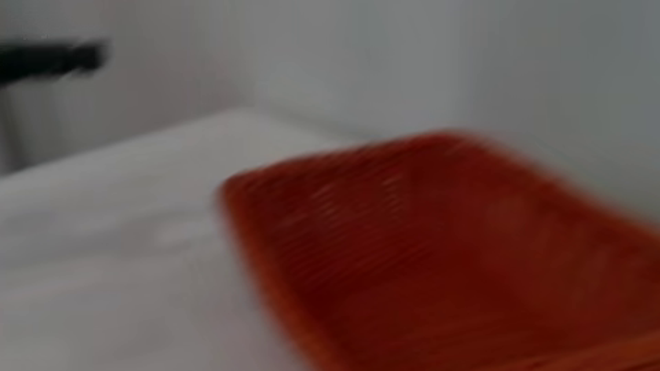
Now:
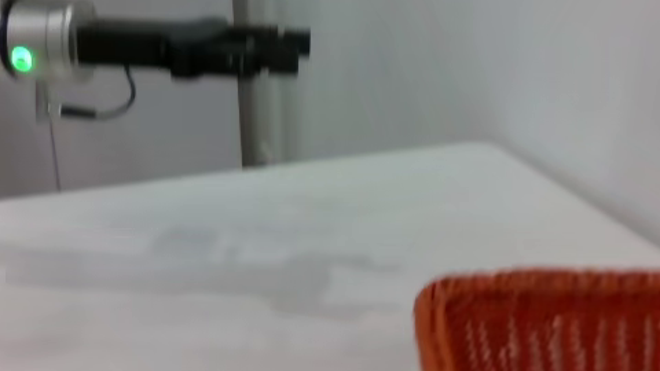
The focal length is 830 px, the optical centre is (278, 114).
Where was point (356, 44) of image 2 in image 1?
[121, 45]
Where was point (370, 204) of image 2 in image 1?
[168, 168]
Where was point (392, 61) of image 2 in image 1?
[158, 53]
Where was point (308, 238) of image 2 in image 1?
[122, 205]
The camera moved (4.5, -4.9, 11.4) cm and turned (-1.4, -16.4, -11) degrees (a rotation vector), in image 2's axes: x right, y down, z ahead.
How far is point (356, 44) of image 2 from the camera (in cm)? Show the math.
In image 1: (121, 45)
Lens distortion: small
With the camera's turn undone = (121, 45) rotated by (1.4, 16.4, 11) degrees = (377, 20)
Shift in y = 20 - 44 = -24 px
Pixels from centre = 20 - 114 = -94 px
Depth = (focal length * move down - pixels from centre * move ahead) / shift = (830 * (-4.9) - (-94) * 11.4) / (-24) = (-4067 - (-1071.6)) / (-24) = -2995.4 / (-24) = 124.8 cm
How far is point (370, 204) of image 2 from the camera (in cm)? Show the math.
In image 1: (168, 168)
Lens distortion: small
With the camera's turn undone = (168, 168) rotated by (1.4, 16.4, 11) degrees = (399, 149)
Shift in y = 149 - 204 = -55 px
Pixels from centre = 149 - 114 = 35 px
Depth = (focal length * move down - pixels from centre * move ahead) / shift = (830 * (-4.9) - 35 * 11.4) / (-55) = (-4067 - 399) / (-55) = -4466 / (-55) = 81.2 cm
